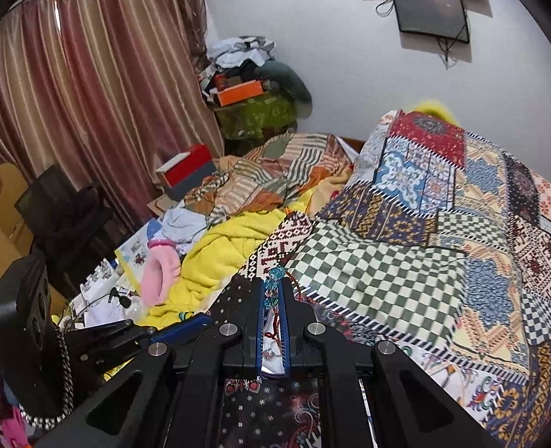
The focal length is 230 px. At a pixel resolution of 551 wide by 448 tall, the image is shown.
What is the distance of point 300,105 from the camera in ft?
5.106

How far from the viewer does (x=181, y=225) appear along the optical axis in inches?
27.80

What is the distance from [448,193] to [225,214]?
651mm

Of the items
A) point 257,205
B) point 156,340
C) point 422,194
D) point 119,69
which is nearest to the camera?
point 156,340

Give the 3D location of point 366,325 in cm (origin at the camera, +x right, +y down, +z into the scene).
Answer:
(11.4, 12.4, 24.4)

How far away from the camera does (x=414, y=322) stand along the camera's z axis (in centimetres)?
21.2

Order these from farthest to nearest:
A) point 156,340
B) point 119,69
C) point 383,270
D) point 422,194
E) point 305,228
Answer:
point 119,69 → point 422,194 → point 305,228 → point 383,270 → point 156,340

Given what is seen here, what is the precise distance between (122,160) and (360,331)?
5.362 ft

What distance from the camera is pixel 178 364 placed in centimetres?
5.9

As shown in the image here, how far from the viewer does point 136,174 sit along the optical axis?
135.0cm

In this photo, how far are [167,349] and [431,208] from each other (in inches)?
21.22

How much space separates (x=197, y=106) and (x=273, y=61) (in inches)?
25.73

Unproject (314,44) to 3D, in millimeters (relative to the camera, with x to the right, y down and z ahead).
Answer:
(270, -1168, 1119)

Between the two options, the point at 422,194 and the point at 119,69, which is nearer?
the point at 422,194

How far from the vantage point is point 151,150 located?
4.593ft

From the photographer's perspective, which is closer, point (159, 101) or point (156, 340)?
point (156, 340)

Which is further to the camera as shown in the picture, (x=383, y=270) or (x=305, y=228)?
(x=305, y=228)

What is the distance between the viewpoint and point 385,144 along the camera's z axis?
516 mm

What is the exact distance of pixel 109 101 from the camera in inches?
40.97

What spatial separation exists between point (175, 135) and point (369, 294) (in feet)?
5.518

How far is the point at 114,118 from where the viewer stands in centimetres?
111.1

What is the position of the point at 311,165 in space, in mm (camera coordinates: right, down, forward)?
(152, -244, 912)

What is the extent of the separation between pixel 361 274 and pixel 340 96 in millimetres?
1417
